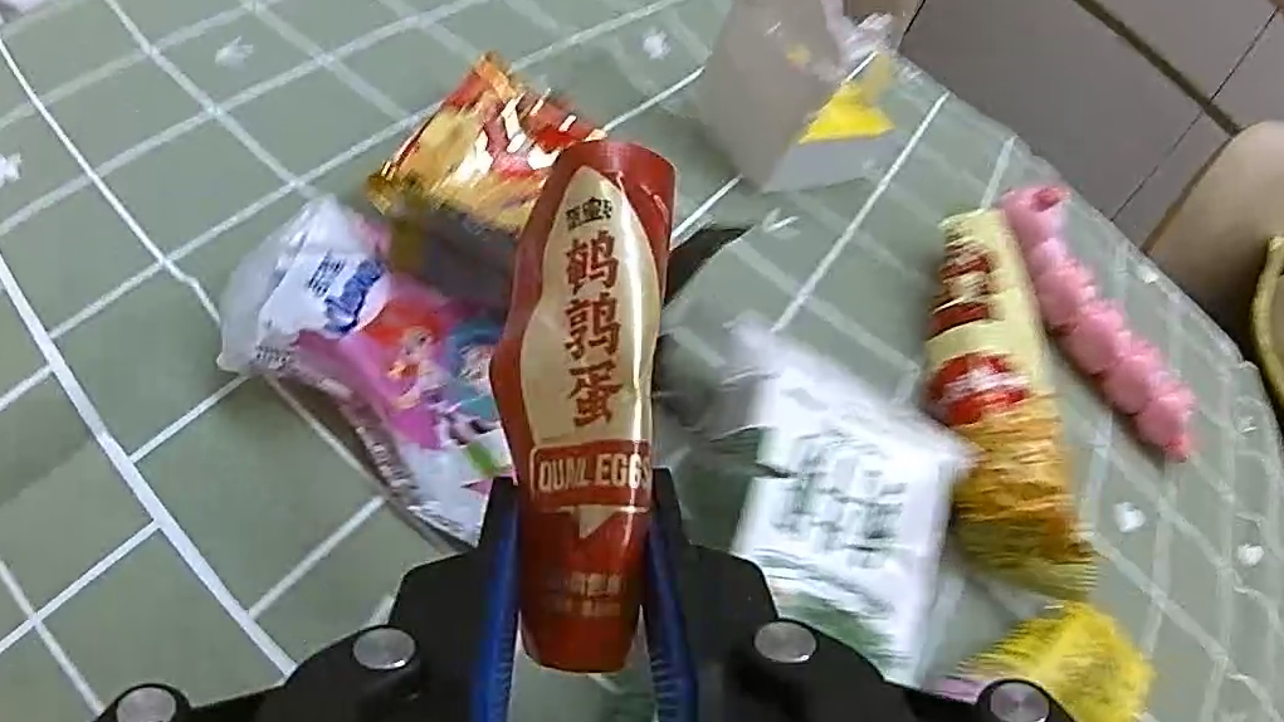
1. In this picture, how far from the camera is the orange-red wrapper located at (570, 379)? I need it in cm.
11.1 centimeters
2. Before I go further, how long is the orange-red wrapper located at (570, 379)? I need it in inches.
3.2 inches
